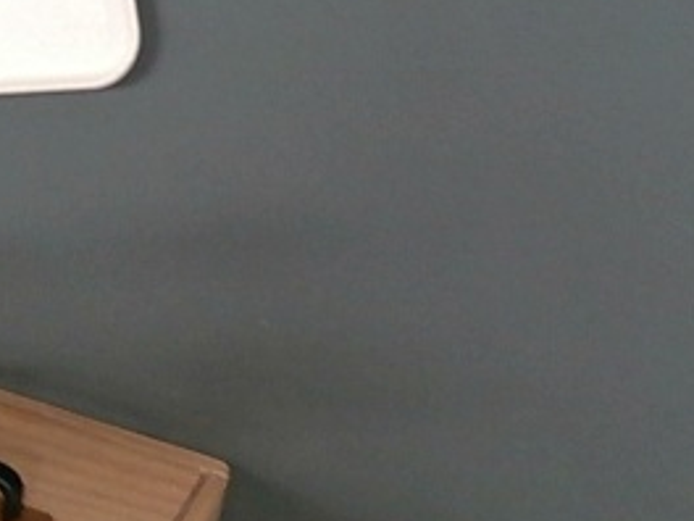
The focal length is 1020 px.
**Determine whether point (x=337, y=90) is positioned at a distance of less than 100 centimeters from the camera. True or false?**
true

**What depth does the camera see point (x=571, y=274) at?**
62.3 centimeters

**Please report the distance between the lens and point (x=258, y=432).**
69.2 centimeters

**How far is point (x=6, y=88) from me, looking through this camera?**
63.6 centimeters

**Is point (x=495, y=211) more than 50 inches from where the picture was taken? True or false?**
false

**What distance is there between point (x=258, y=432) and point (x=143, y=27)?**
27.5 centimeters

